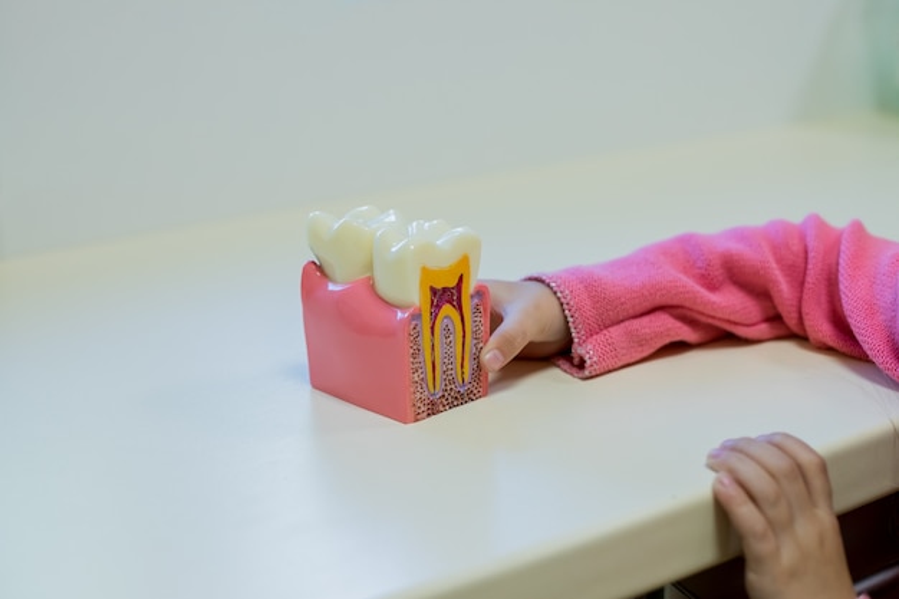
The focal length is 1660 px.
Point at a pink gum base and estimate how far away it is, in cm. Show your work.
Pixel: (368, 345)
Endpoints: (303, 306), (473, 400)
Apparent size = sqrt((473 - 303)^2 + (400 - 306)^2) = 194 px
Real size: about 9.3 cm
Distance = focal length * real size / apparent size = 1660 * 9.3 / 194 = 79.6 cm
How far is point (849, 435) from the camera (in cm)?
76.6
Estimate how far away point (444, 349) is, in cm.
79.6
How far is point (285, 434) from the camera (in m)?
0.785
